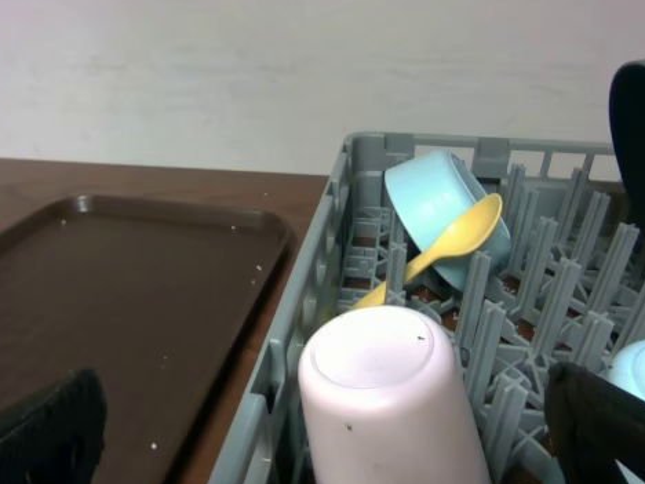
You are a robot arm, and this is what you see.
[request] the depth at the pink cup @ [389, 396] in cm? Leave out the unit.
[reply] 14.2
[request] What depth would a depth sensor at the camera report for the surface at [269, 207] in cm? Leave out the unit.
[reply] 54.3
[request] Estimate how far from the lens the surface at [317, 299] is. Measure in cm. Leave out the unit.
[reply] 28.7
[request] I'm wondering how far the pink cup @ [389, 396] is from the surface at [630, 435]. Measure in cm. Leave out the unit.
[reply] 7.7
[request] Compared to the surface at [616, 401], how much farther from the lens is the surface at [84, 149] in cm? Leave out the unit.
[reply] 58.8
